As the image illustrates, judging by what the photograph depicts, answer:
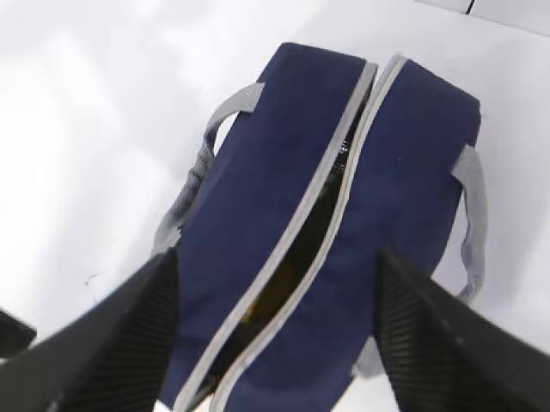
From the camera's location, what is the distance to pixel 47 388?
6.1 cm

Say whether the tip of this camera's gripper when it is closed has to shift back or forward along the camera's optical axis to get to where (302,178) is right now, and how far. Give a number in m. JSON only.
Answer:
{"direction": "forward", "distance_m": 0.108}

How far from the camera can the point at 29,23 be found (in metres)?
0.572

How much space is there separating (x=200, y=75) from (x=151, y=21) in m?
0.108

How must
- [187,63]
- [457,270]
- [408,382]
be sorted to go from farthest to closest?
[187,63] > [457,270] > [408,382]

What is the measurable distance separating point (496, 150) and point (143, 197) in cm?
37.2

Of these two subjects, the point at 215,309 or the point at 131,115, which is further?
the point at 131,115

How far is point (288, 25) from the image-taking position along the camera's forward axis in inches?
19.74

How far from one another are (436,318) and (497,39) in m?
0.457

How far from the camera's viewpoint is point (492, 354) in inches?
2.77

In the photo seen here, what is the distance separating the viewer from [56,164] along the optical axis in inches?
19.86

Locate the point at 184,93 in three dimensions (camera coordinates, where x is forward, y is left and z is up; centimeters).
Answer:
(50.0, 11.0, 11.4)

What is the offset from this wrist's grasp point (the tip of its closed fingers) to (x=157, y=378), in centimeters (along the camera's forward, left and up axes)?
(-1.8, 2.8, -2.0)

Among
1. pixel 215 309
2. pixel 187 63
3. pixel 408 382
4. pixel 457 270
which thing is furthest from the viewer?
pixel 187 63

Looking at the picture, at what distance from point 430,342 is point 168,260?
0.213 ft

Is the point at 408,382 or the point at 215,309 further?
the point at 215,309

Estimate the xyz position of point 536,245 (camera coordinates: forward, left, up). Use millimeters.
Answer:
(390, -238, -50)

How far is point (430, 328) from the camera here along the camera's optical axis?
0.081m

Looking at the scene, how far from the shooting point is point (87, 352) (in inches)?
2.82

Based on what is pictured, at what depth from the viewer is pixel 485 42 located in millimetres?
450

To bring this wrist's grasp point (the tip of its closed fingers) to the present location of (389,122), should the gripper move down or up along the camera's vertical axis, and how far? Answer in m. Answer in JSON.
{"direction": "up", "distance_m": 0.065}

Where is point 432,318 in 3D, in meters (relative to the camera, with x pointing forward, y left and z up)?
(0.083, -0.030, -0.025)

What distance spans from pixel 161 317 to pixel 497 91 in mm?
437

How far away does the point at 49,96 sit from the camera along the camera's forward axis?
0.533m

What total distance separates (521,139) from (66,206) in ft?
1.609

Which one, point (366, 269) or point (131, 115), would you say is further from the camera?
point (131, 115)

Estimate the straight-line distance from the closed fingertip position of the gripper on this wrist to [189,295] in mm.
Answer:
120
